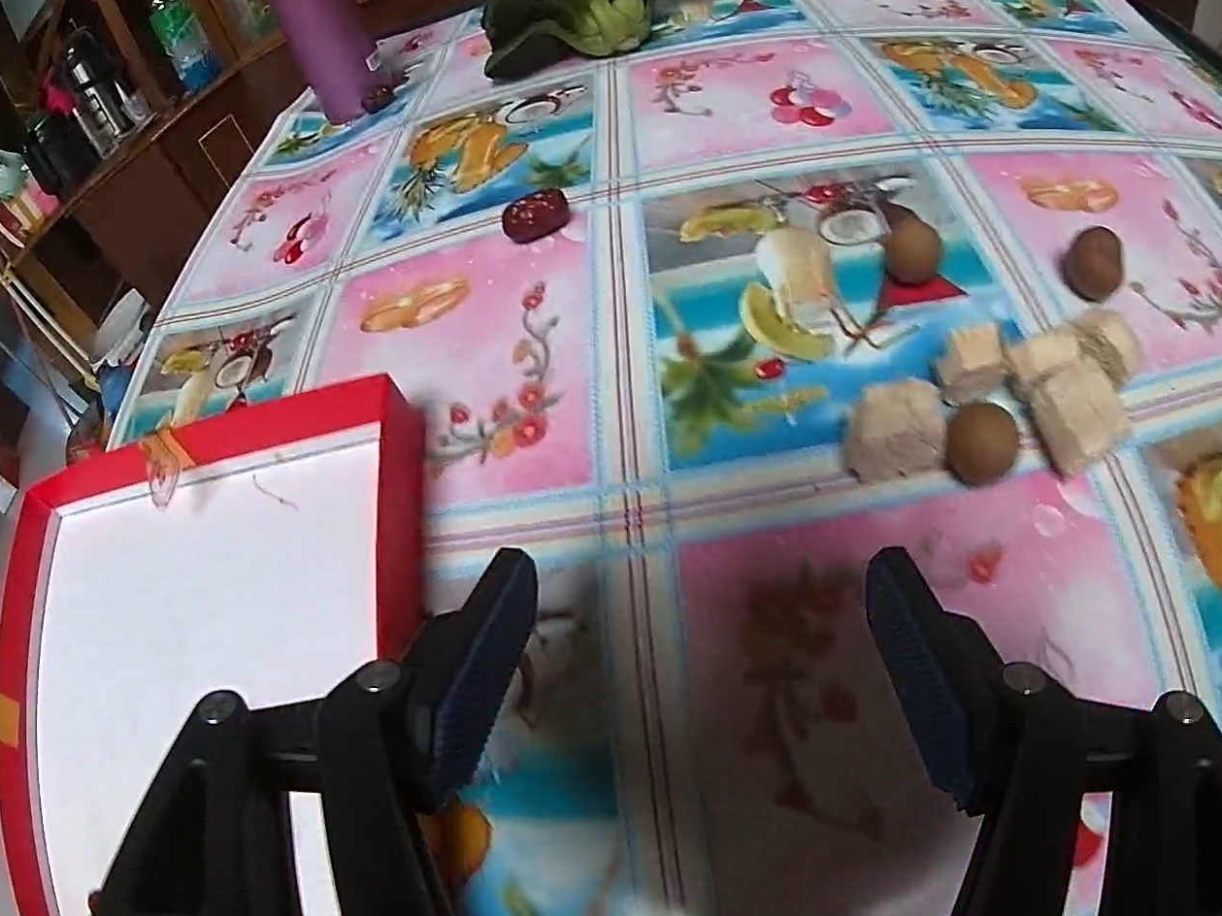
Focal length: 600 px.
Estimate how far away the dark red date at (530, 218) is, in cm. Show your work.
True size ≈ 2.9 cm
Endpoints: (502, 230), (569, 202)
Apparent size = √((569 − 502)² + (230 − 202)²) = 73 px
Distance from the camera = focal length × true size ÷ apparent size = 600 × 2.9 ÷ 73 = 23.8 cm
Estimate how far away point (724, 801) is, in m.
0.12
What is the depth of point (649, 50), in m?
0.33
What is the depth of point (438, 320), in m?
0.22
